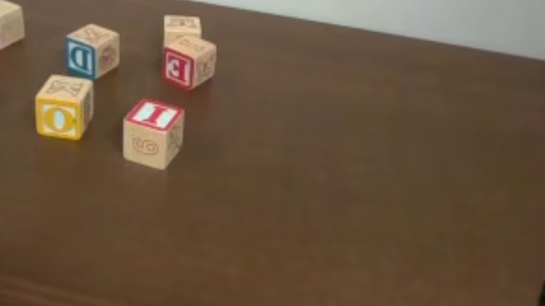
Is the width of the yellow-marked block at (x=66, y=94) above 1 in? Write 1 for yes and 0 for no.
1
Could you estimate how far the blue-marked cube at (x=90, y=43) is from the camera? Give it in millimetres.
464 mm
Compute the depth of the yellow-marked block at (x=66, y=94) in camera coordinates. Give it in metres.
0.397 m
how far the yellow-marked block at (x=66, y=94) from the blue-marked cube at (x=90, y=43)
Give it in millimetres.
76 mm
